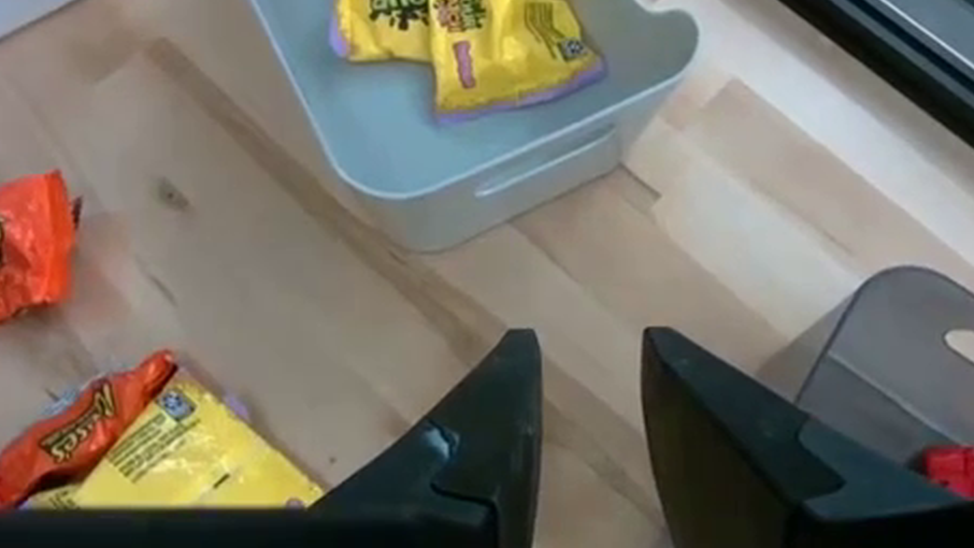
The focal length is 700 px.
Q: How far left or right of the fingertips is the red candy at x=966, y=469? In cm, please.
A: 15.3 cm right to line up with the red candy at x=966, y=469.
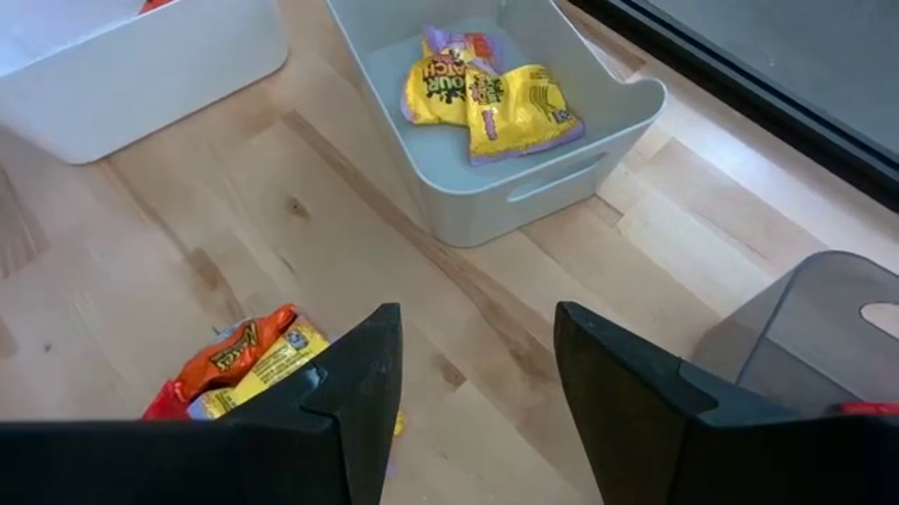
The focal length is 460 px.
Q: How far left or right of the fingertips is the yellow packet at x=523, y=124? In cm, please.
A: 3.8 cm right to line up with the yellow packet at x=523, y=124.
